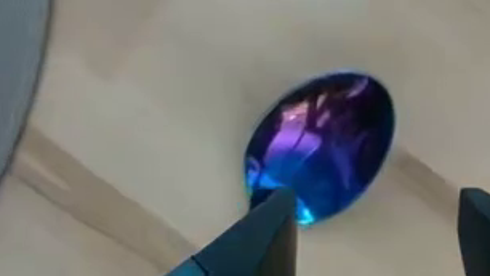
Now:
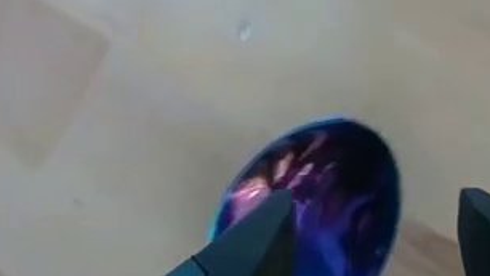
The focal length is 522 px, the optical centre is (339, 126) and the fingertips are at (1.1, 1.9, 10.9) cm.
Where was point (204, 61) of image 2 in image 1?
[248, 10]
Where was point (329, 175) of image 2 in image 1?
[344, 111]
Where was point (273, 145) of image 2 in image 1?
[301, 86]
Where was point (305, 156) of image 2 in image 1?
[326, 100]
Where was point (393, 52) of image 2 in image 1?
[397, 20]
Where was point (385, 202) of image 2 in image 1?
[383, 134]
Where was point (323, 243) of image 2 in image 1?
[337, 158]
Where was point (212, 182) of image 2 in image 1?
[248, 105]
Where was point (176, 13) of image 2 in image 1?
out of view
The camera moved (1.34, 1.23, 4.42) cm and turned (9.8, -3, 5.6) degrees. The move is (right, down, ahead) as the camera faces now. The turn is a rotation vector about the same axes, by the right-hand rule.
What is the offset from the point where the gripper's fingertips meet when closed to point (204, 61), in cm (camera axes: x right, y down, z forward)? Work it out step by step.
Match in image 1: (248, 10)
Lens distortion: small
Corrected for the turn = (248, 10) rotated by (-9.8, 3, -5.6) degrees = (271, 109)
Shift in x = 271 - 204 = 67 px
Pixels from centre = 271 - 339 = -68 px
Depth = (focal length × move right - pixels from centre × move ahead) / shift = (522 × 1.34 - (-68) × 4.42) / 67 = (699.48 - (-300.56)) / 67 = 1000.04 / 67 = 14.9 cm
Right of the camera = (x - centre x) × depth / focal length = (204 - 339) × 14.9 / 522 = -3.9 cm
Down from the camera = (y - centre y) × depth / focal length = (61 - 126) × 14.9 / 522 = -1.9 cm
From the fingertips = (right, down, depth) - fingertips = (-3.9, -1.9, 14.9) - (1.1, 1.9, 10.9) = (-5.0, -3.8, 4.0) cm
If I closed now, would that point be between the fingertips? no
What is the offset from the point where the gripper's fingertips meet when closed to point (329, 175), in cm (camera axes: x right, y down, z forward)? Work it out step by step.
Match in image 1: (344, 111)
Lens distortion: small
Corrected for the turn = (344, 111) rotated by (-9.8, 3, -5.6) degrees = (374, 199)
Shift in x = 374 - 329 = 45 px
Pixels from centre = 374 - 339 = 35 px
Depth = (focal length × move right - pixels from centre × move ahead) / shift = (522 × 1.34 - 35 × 4.42) / 45 = (699.48 - 154.7) / 45 = 544.78 / 45 = 12.1 cm
Right of the camera = (x - centre x) × depth / focal length = (329 - 339) × 12.1 / 522 = -0.2 cm
Down from the camera = (y - centre y) × depth / focal length = (175 - 126) × 12.1 / 522 = 1.1 cm
From the fingertips = (right, down, depth) - fingertips = (-0.2, 1.1, 12.1) - (1.1, 1.9, 10.9) = (-1.3, -0.8, 1.2) cm
If I closed now, would that point be between the fingertips? maybe
